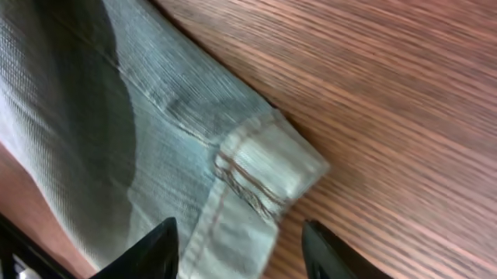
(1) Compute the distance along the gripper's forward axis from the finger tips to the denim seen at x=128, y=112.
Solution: 6.2 cm.
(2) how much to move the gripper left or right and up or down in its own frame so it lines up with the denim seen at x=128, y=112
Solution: 6.6 cm left, 2.6 cm up.
